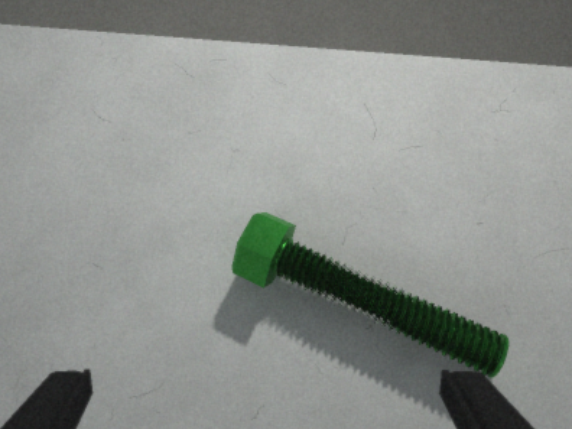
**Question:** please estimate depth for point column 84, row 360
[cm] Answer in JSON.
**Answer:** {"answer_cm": 23.7}

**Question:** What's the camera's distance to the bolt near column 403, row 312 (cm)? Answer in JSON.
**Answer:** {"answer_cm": 22.8}

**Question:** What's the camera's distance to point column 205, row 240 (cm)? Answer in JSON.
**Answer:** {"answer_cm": 26.6}

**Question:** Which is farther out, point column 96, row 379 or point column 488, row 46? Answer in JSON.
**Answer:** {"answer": "point column 488, row 46"}

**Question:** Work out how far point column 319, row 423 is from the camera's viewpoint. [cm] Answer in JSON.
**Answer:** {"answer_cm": 22.8}

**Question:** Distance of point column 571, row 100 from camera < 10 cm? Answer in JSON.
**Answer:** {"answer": false}

